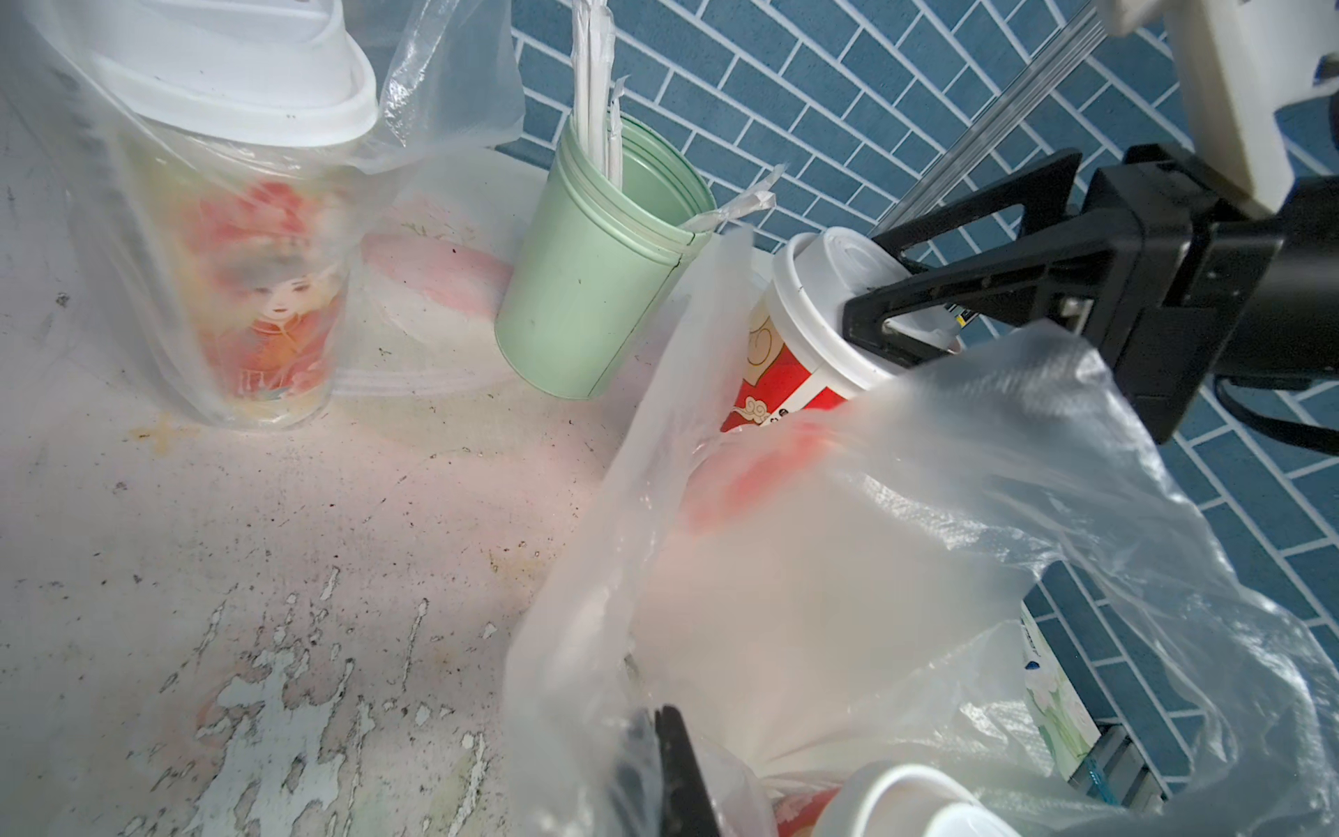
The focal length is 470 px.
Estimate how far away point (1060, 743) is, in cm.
51.0
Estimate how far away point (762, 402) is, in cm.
21.2
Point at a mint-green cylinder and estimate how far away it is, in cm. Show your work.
Location: (607, 251)
Edge pixels: (526, 233), (673, 285)
Size in pixels = sqrt((673 - 526)^2 + (285 - 233)^2) = 156 px
Actual size: about 10.2 cm
Distance = focal length * actual size / size in pixels = 470 * 10.2 / 156 = 30.7 cm
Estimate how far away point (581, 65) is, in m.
0.26
